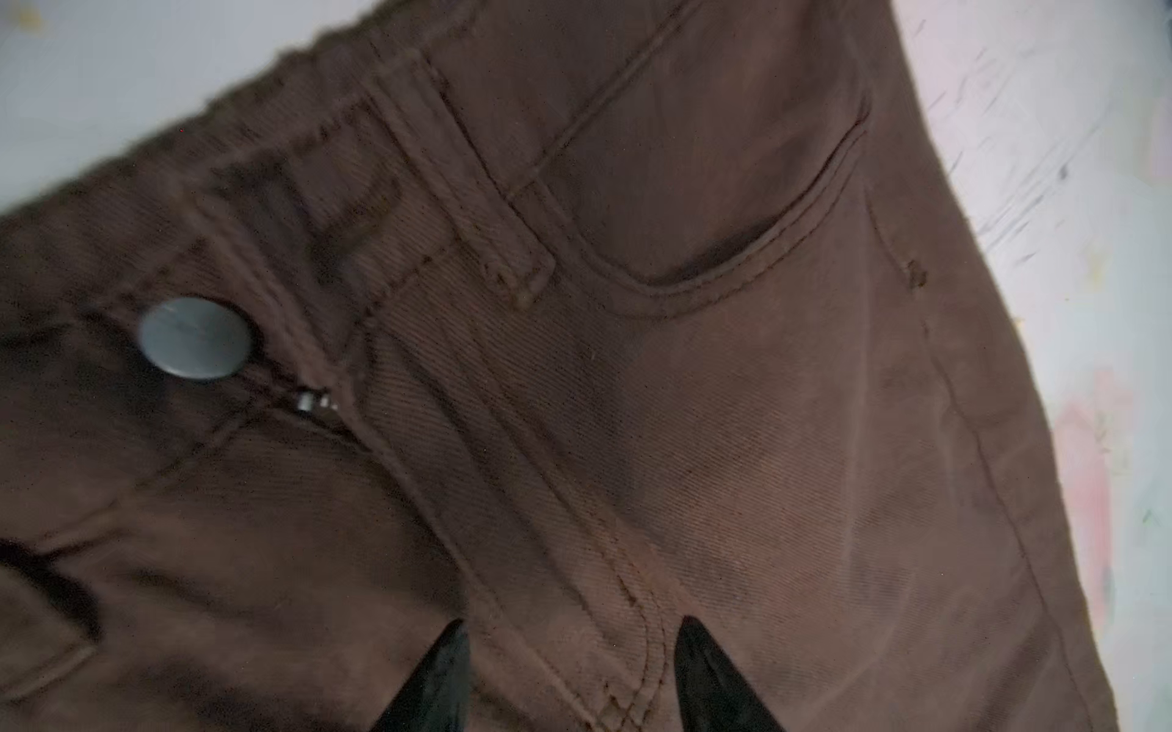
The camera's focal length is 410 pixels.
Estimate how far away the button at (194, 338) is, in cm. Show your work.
Physical span ≈ 1.5 cm
Opposite edges: (184, 377), (205, 300)
Apparent span = √((205 − 184)² + (377 − 300)²) = 80 px
Depth = focal length × physical span ÷ apparent span = 410 × 1.5 ÷ 80 = 7.7 cm
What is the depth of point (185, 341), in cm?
8.3
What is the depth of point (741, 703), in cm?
6.7
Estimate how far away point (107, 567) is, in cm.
8.3
